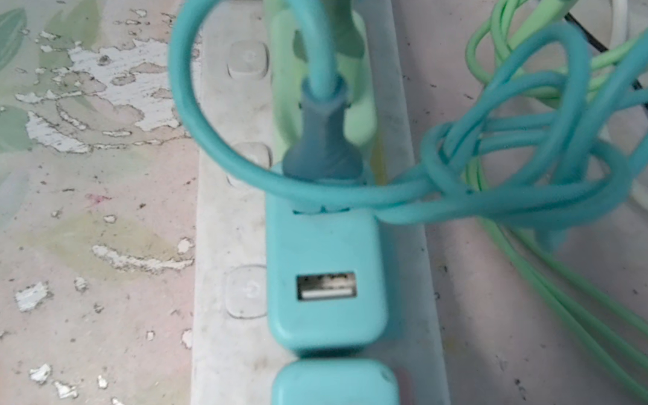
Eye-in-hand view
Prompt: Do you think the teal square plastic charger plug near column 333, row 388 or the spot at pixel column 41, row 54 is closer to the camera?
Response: the teal square plastic charger plug near column 333, row 388

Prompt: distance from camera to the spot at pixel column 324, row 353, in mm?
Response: 87 mm

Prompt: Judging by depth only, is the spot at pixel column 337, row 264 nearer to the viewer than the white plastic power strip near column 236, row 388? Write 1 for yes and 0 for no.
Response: 1

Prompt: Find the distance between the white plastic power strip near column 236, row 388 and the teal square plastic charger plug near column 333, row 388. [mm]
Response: 47 mm

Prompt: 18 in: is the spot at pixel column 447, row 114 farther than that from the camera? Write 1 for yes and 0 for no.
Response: 0

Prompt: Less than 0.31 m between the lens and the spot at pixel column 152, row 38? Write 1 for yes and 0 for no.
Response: 1

